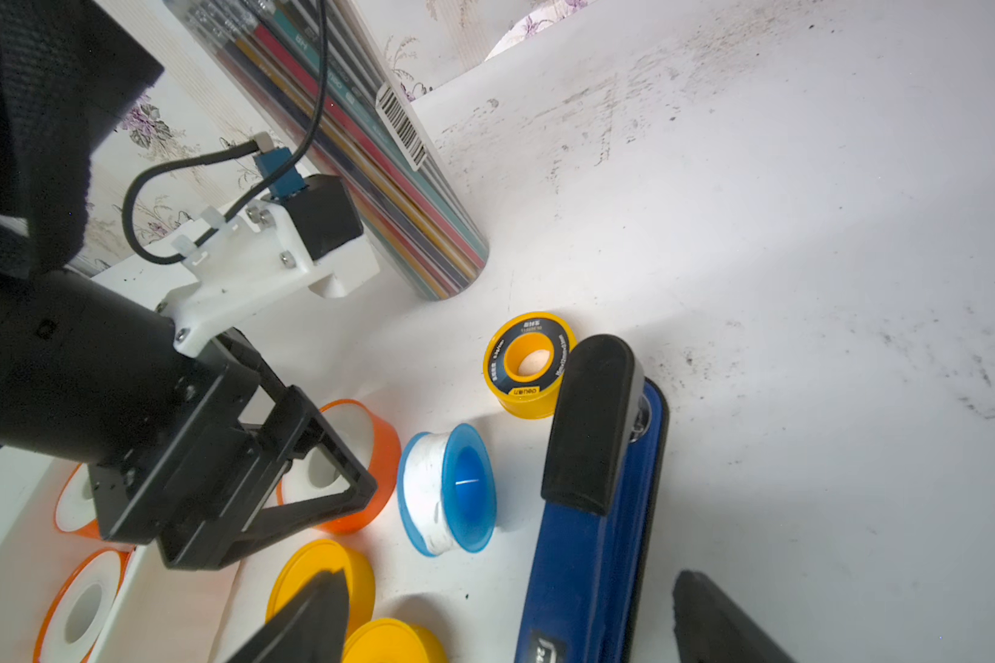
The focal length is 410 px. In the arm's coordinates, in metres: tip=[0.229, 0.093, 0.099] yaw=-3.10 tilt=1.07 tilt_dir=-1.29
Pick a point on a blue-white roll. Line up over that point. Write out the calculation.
Blue-white roll: at (445, 488)
Spot straight below the gripper: (564, 607)
Error right in the picture ~ -0.046 m
Error up in the picture ~ 0.041 m
Picture right, in the arm's axes = (cos(yaw), sin(yaw)) = (cos(-3.10), sin(-3.10)) = (-0.999, -0.042)
Picture up, in the arm's axes = (-sin(yaw), cos(yaw)) = (0.042, -0.999)
Move = error right * picture right + error up * picture up = -0.046 * (-0.999, -0.042) + 0.041 * (0.042, -0.999) = (0.048, -0.039) m
New position = tip + move = (0.229, 0.093) + (0.048, -0.039) = (0.277, 0.054) m
Distance to move = sqrt(0.048**2 + (-0.039)**2) = 0.062 m
Lined up before the move (within 0.02 m)? 0.062 >= 0.02, so no
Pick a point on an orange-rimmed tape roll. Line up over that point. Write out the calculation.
Orange-rimmed tape roll: at (369, 435)
Spot straight below the gripper: (564, 607)
Error right in the picture ~ -0.114 m
Error up in the picture ~ 0.083 m
Picture right, in the arm's axes = (cos(yaw), sin(yaw)) = (cos(-3.10), sin(-3.10)) = (-0.999, -0.042)
Picture up, in the arm's axes = (-sin(yaw), cos(yaw)) = (0.042, -0.999)
Move = error right * picture right + error up * picture up = -0.114 * (-0.999, -0.042) + 0.083 * (0.042, -0.999) = (0.117, -0.078) m
New position = tip + move = (0.229, 0.093) + (0.117, -0.078) = (0.346, 0.015) m
Distance to move = sqrt(0.117**2 + (-0.078)**2) = 0.141 m
Lined up before the move (within 0.02 m)? 0.141 >= 0.02, so no
